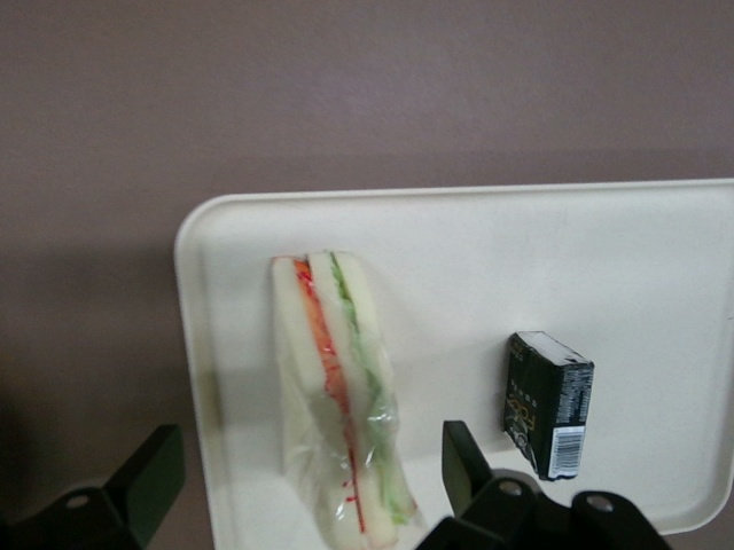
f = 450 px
Query: Checking: how far is the spot at <424, 21> from my camera right now? Use cm.
Result: Approx. 24.3 cm
Query: The spot at <210, 391> is how far from the camera? Use cm.
Result: Approx. 26.9 cm
Query: Calculate the distance from the spot at <357, 464> to the spot at <210, 391>. Use cm.
Result: Approx. 11.9 cm
Query: Please identify which of the spot at <49, 311> and the spot at <357, 464> is nearest the camera.
Result: The spot at <357, 464>
Query: Distance between the spot at <117, 504> and the spot at <586, 510> please
Use cm.
Result: Approx. 11.0 cm
Query: How far does the camera sit from the spot at <220, 56>? Use cm.
Result: Approx. 23.2 cm
Query: What's the distance to the spot at <117, 504> from the camera position? Use cm.
Result: Approx. 10.8 cm
Query: What distance separates the spot at <586, 510> from the camera? Use cm.
Result: Approx. 9.6 cm
